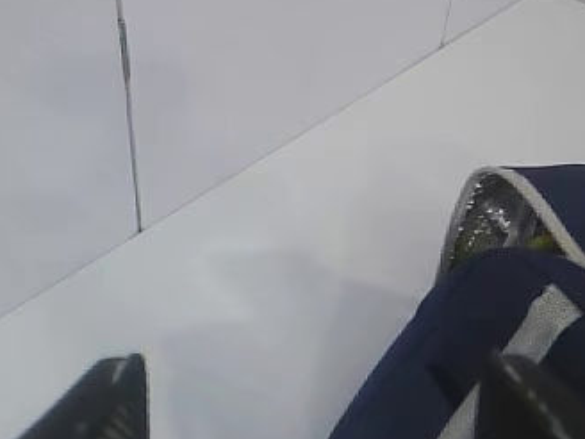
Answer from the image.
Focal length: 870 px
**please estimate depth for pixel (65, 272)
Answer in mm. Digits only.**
641

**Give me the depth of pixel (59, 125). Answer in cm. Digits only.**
55.2

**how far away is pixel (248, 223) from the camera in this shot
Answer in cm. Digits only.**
70.0

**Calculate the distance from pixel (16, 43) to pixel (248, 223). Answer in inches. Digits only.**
10.3

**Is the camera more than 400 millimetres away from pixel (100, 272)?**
yes

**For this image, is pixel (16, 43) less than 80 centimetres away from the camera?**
yes

